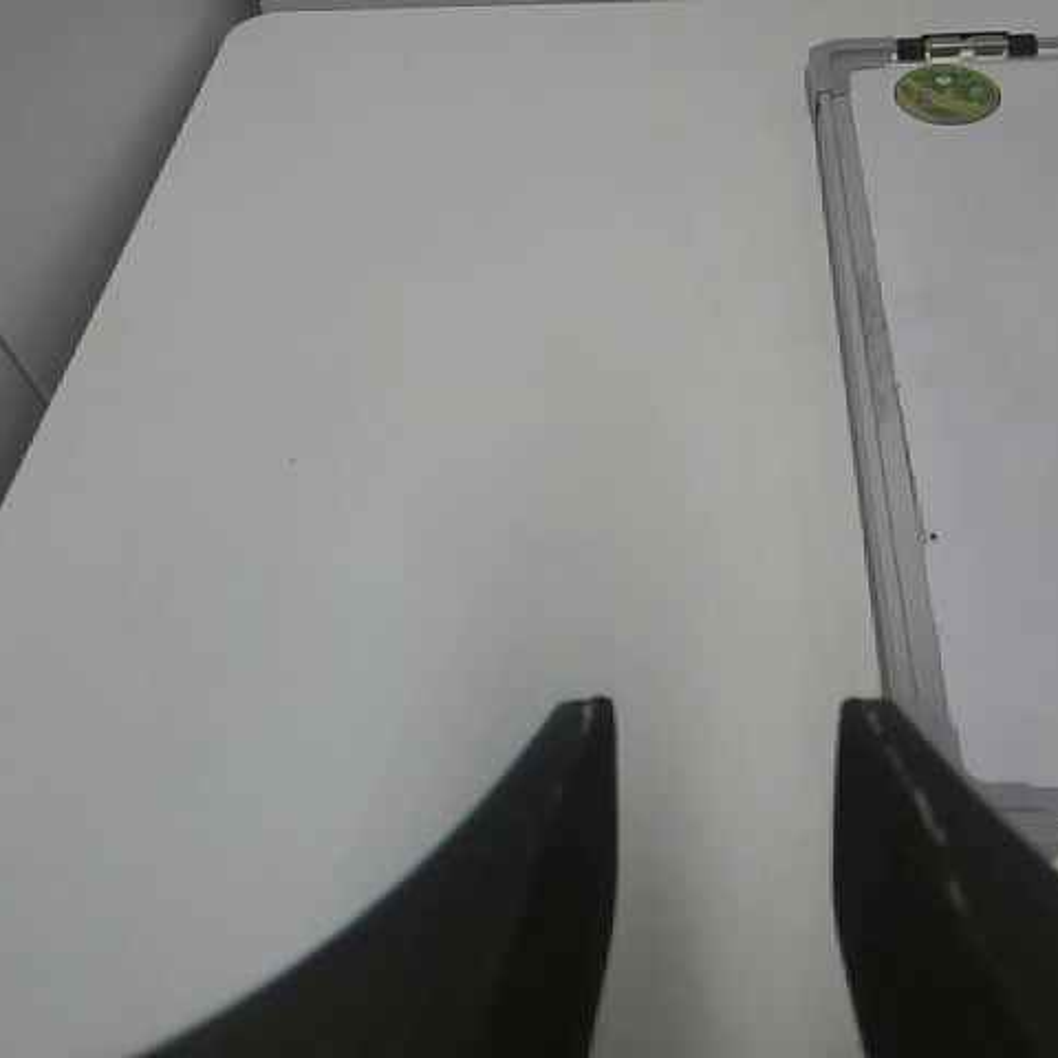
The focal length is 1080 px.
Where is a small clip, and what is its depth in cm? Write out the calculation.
Position in the image: (970, 45)
Edge pixels: (895, 49), (1036, 45)
Apparent span = sqrt((1036 - 895)^2 + (49 - 45)^2) = 141 px
Real span: about 8.0 cm
Distance from the camera = focal length * real span / apparent span = 1080 * 8.0 / 141 = 61.3 cm
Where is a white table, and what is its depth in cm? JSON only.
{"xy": [424, 397], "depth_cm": 48.2}
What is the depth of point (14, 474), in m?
0.506
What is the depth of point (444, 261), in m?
0.539
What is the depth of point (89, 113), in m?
0.568
